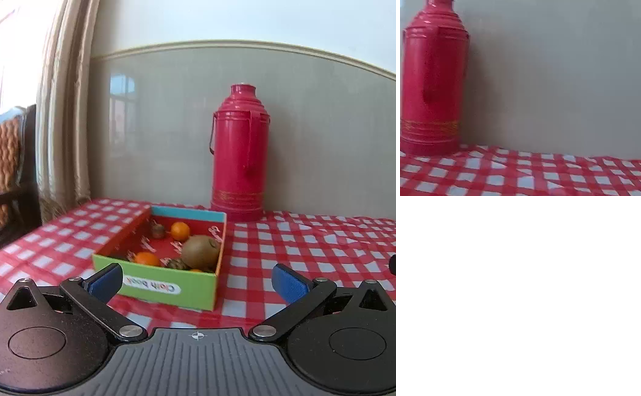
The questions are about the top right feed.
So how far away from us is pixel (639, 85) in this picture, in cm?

65.9 cm.

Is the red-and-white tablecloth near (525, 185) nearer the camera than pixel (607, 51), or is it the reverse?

The red-and-white tablecloth near (525, 185).

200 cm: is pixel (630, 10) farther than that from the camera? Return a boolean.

False

